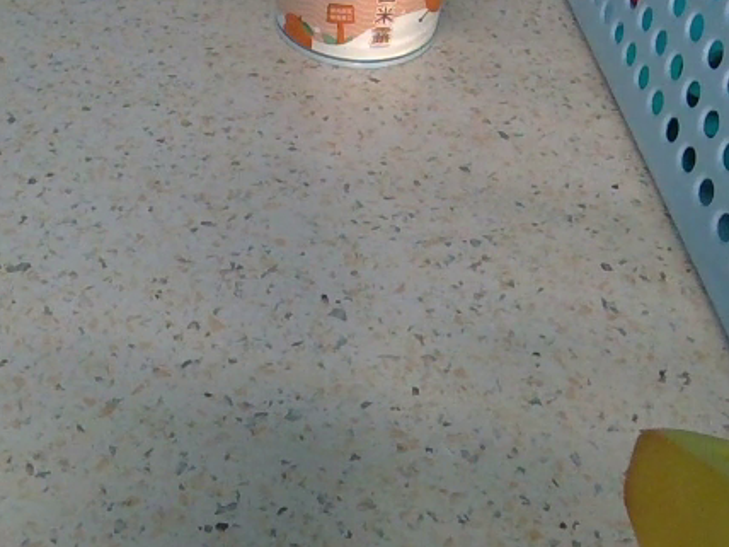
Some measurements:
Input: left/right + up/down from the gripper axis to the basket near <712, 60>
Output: Right 0.134 metres, then up 0.025 metres
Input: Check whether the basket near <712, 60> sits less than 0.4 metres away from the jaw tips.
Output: Yes
